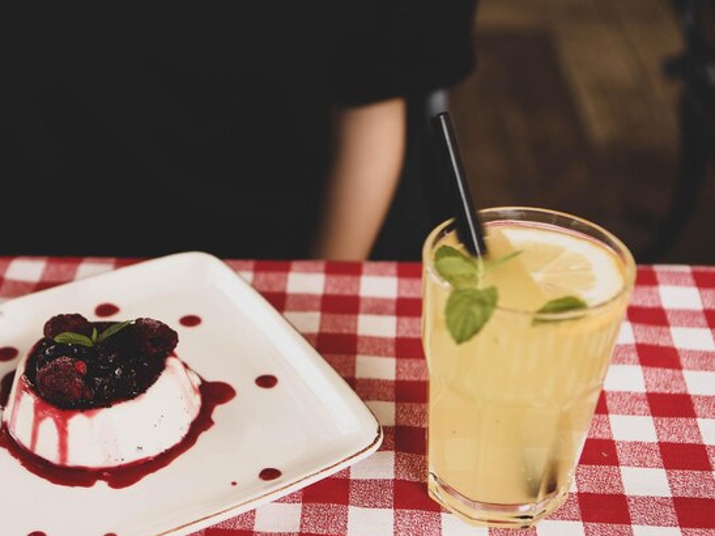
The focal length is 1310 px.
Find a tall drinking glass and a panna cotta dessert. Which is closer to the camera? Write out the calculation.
Tall drinking glass: pixel (516, 357), depth ≈ 49.9 cm
Panna cotta dessert: pixel (102, 395), depth ≈ 55.5 cm
Compare the depths: 49.9 < 55.5
Closer: tall drinking glass
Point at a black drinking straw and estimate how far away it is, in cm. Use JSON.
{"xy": [459, 187], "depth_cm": 51.6}
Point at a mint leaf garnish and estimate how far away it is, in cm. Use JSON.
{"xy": [467, 290], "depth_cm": 49.2}
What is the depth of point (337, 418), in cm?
57.7
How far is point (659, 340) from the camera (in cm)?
64.1
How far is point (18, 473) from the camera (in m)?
0.559
